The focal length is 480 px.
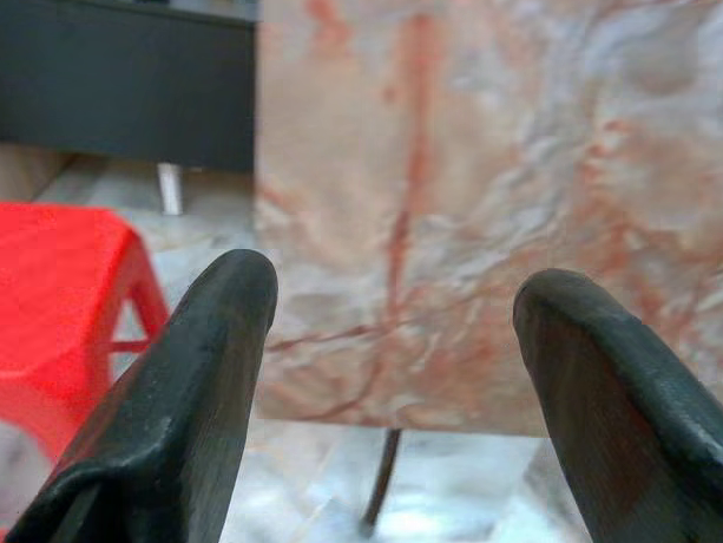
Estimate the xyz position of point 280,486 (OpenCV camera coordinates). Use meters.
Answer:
(-0.138, 0.365, 0.808)

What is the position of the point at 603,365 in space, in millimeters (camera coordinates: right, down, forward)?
(35, 14, 69)

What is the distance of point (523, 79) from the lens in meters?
0.34

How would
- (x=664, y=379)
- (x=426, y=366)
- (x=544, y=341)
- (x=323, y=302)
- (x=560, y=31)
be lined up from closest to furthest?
(x=664, y=379) → (x=544, y=341) → (x=560, y=31) → (x=323, y=302) → (x=426, y=366)

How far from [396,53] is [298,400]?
430mm

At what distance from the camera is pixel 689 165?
15.26 inches

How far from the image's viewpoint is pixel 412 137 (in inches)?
14.66

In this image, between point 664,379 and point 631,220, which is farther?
point 631,220

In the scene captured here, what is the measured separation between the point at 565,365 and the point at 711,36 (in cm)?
36.3

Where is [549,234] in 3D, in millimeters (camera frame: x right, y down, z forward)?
(170, -34, 432)

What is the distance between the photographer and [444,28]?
320mm

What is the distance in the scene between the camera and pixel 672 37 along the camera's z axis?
0.32 m

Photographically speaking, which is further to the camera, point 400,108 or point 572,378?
point 400,108

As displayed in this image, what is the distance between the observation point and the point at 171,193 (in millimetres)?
1223

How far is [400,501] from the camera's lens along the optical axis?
81.5 centimetres

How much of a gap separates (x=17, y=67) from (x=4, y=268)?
64.9 cm

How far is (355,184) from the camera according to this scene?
401 mm

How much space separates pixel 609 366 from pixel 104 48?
3.535 ft

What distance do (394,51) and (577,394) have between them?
30.7cm

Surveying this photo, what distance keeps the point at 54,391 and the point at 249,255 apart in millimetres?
443

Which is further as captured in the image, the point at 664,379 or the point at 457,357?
the point at 457,357

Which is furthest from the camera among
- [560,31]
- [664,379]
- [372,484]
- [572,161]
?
[372,484]

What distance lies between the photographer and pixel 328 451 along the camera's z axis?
0.86 metres
